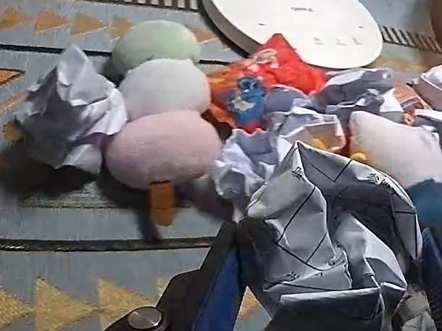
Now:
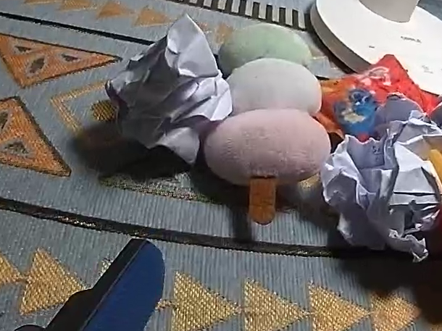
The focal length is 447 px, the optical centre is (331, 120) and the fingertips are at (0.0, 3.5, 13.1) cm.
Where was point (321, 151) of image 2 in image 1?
[210, 153]
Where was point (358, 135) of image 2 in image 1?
[246, 125]
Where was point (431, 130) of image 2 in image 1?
[313, 118]
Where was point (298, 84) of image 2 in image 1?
[187, 84]
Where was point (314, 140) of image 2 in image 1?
[203, 144]
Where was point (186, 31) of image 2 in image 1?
[74, 62]
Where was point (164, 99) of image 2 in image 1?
[62, 127]
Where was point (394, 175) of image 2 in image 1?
[277, 169]
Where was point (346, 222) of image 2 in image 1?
[240, 214]
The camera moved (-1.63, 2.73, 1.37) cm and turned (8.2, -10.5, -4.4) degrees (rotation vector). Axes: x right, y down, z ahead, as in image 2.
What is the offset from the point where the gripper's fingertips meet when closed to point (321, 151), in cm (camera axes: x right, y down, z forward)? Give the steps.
In image 1: (210, 153)
Lens distortion: small
Corrected for the turn = (210, 153) rotated by (-8.2, 10.5, 4.4) degrees = (289, 210)
Parallax in y = 210 − 151 = 59 px
Pixels from centre = 210 − 120 = 90 px
Depth = (focal length × move down − pixels from centre × move ahead) ÷ parallax = (447 × 2.73 − 90 × 1.37) ÷ 59 = (1220.31 − 123.3) ÷ 59 = 1097.01 ÷ 59 = 18.6 cm
Right of the camera = (x − centre x) × depth ÷ focal length = (321 − 331) × 18.6 ÷ 447 = -0.4 cm
Down from the camera = (y − centre y) × depth ÷ focal length = (151 − 120) × 18.6 ÷ 447 = 1.3 cm
From the fingertips = (right, down, depth) − fingertips = (-0.4, 1.3, 18.6) − (0.0, 3.5, 13.1) = (-0.4, -2.2, 5.5) cm
Would the fingertips close on that exact spot? no
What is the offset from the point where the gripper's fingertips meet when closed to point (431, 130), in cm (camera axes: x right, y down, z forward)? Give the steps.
In image 1: (313, 118)
Lens distortion: small
Corrected for the turn = (313, 118) rotated by (-8.2, 10.5, 4.4) degrees = (393, 185)
Parallax in y = 185 − 130 = 55 px
Pixels from centre = 185 − 120 = 65 px
Depth = (focal length × move down − pixels from centre × move ahead) ÷ parallax = (447 × 2.73 − 65 × 1.37) ÷ 55 = (1220.31 − 89.05) ÷ 55 = 1131.26 ÷ 55 = 20.6 cm
Right of the camera = (x − centre x) × depth ÷ focal length = (431 − 331) × 20.6 ÷ 447 = 4.6 cm
Down from the camera = (y − centre y) × depth ÷ focal length = (130 − 120) × 20.6 ÷ 447 = 0.5 cm
From the fingertips = (right, down, depth) − fingertips = (4.6, 0.5, 20.6) − (0.0, 3.5, 13.1) = (4.6, -3.0, 7.5) cm
Would the fingertips close on that exact spot? no
